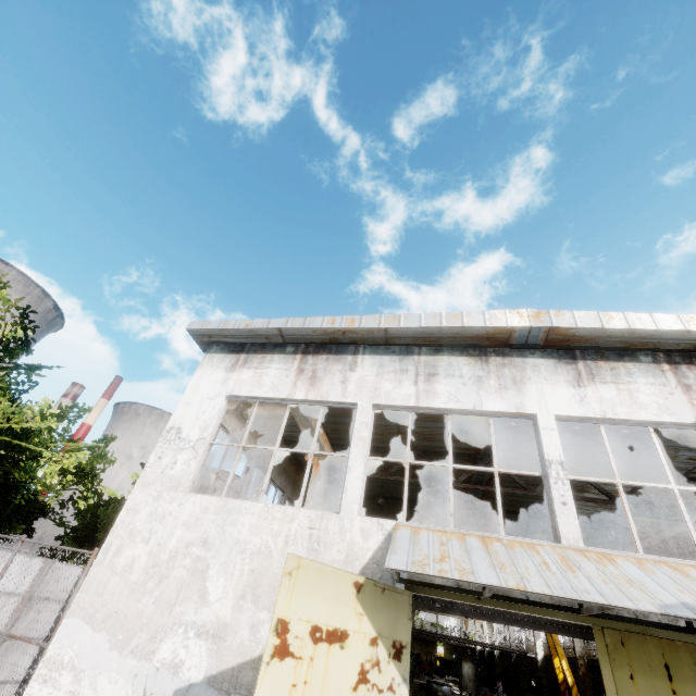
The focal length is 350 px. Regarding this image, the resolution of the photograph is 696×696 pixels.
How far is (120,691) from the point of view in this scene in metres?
5.89

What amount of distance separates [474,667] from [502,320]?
21483 mm

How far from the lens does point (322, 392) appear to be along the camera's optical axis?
9141mm

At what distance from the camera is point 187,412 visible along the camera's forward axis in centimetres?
941

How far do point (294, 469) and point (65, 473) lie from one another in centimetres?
936

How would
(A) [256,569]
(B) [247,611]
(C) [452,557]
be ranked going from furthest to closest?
(A) [256,569], (B) [247,611], (C) [452,557]

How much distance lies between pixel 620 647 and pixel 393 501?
17.0m

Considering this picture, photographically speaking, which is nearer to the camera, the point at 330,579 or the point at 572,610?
the point at 330,579

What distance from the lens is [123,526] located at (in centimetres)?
769

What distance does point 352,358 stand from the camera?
9703 mm

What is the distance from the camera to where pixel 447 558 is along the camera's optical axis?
540 cm

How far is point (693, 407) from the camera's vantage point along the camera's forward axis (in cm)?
738

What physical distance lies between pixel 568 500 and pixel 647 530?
36.5 feet

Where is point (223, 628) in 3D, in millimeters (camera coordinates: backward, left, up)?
(-6219, 2225, -5004)

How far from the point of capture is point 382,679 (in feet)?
16.6

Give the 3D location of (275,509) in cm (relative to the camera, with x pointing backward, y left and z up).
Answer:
(-740, 154, -344)

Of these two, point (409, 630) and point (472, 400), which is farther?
point (472, 400)

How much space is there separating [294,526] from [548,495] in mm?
5130

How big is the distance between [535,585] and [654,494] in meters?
14.4

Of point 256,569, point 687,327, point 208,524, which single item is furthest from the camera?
point 687,327

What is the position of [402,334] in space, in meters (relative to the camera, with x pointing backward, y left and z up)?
(-9.54, -1.51, 0.37)

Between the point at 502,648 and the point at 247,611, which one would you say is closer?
the point at 247,611

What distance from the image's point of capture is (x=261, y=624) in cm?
616
